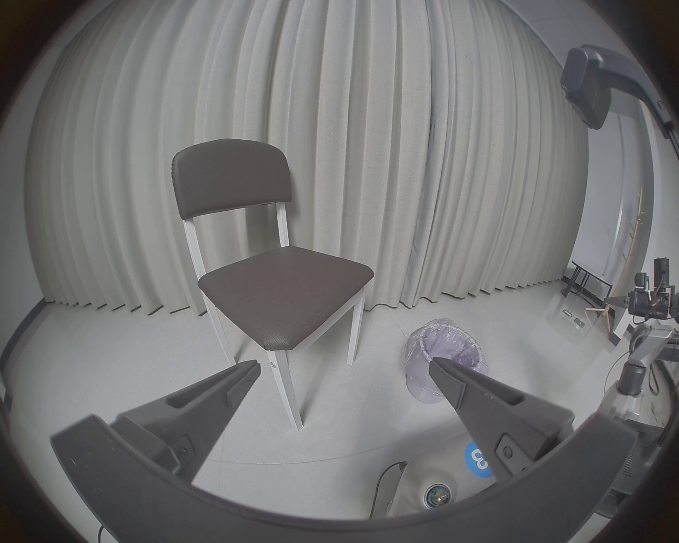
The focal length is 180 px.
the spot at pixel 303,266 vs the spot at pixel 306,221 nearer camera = The spot at pixel 303,266.
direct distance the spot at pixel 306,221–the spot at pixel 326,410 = 76.3 cm.
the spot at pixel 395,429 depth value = 47.2 cm.
